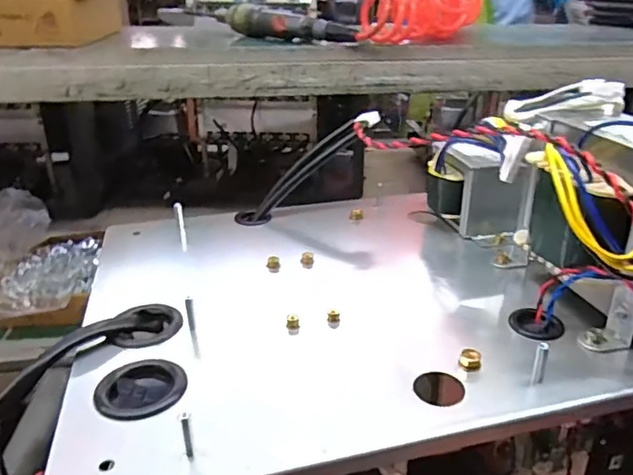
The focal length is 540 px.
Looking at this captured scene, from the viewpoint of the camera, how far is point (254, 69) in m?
0.652

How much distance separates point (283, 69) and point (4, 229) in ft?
1.785

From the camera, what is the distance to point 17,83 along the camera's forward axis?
62.2 cm

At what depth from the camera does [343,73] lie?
666 millimetres

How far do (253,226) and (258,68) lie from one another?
0.288 m

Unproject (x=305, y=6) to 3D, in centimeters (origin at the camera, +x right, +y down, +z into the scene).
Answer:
(-2.2, -47.6, 111.9)

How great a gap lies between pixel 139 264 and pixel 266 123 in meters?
0.889

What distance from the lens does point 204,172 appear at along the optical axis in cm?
130.9

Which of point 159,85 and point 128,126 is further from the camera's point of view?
point 128,126

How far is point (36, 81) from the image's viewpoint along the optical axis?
62.5 cm

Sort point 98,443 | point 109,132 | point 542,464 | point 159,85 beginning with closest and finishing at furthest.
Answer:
point 98,443 → point 542,464 → point 159,85 → point 109,132

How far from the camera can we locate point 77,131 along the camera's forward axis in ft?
3.789

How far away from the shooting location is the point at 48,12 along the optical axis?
0.619 meters

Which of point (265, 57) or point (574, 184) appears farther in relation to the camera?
point (265, 57)

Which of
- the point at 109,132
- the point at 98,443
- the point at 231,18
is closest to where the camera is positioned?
the point at 98,443

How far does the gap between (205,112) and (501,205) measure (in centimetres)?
95.1

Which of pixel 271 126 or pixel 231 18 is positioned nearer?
pixel 231 18

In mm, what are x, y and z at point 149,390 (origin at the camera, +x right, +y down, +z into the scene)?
(-81, 74, 268)

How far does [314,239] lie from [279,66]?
0.999 feet

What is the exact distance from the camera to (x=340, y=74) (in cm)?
66.7

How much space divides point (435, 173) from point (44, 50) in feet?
1.609

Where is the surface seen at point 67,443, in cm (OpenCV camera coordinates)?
(-10.5, 8.7, 23.6)

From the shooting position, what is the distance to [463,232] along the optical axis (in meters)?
0.405
